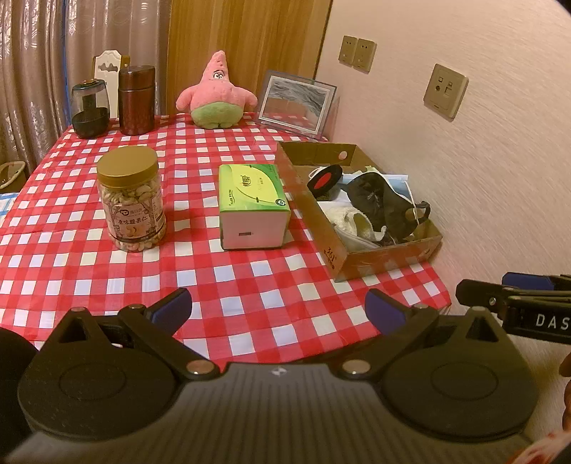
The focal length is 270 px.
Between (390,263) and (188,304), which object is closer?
(188,304)

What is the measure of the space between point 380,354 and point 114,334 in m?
0.089

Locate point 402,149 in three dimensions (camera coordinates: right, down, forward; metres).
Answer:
(0.261, -0.160, 0.498)

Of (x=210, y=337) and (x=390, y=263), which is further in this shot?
(x=390, y=263)

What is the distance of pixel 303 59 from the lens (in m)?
0.769

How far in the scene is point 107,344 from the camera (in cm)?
6.1

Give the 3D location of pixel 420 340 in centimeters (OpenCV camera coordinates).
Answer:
(4.7, 3.8, 7.3)

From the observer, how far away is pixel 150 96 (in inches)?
24.24

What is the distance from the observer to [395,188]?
39.8cm

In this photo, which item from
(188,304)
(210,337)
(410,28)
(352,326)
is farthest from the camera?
(410,28)

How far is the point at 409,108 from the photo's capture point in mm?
457

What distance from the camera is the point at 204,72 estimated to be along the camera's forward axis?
0.687 m

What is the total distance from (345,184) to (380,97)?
25.4 cm

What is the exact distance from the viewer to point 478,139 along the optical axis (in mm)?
318

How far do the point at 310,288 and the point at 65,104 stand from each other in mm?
1848

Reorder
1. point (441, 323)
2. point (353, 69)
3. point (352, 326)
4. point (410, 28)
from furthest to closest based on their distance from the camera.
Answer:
point (353, 69), point (410, 28), point (352, 326), point (441, 323)

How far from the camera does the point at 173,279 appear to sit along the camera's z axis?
34.1cm

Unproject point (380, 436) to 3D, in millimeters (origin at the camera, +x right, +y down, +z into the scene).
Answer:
(20, 40, 36)

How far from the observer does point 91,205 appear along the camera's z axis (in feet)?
1.366

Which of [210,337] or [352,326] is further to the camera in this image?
[352,326]

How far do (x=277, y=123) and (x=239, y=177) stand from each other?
1.413ft

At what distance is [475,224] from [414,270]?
13.6 centimetres

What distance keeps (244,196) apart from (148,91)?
1.650 feet
